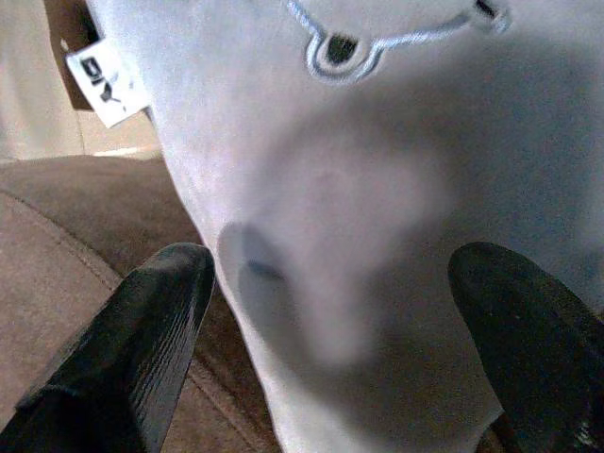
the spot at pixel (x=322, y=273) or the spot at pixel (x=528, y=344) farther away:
The spot at pixel (x=322, y=273).
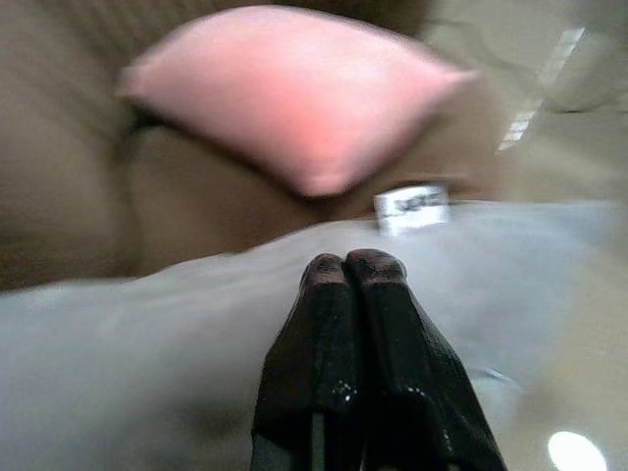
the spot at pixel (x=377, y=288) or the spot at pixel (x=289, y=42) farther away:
The spot at pixel (x=289, y=42).
